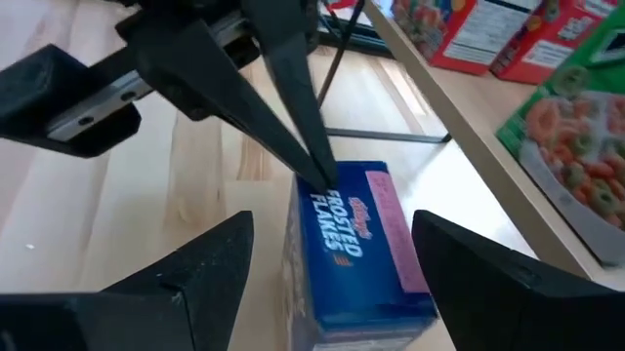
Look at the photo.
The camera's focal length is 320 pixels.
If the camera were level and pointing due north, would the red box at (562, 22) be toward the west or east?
East
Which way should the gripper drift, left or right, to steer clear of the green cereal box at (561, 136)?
Left
